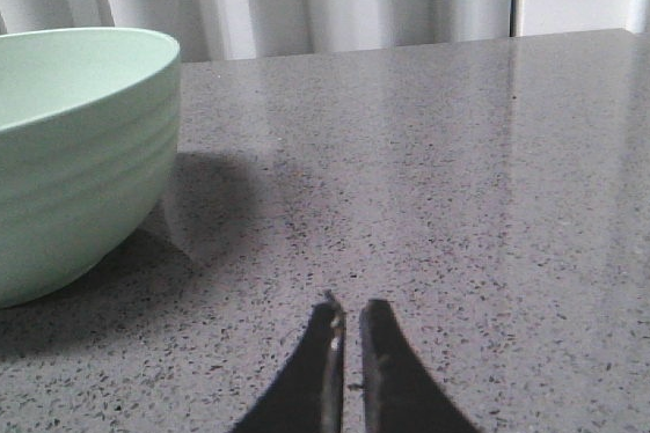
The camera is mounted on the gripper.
The fingertips would draw even with the bowl @ (74, 107) after a forward move of 10.1 cm.
To face the bowl @ (74, 107) head-on, the hand should translate 9.5 cm left and 2.7 cm up.
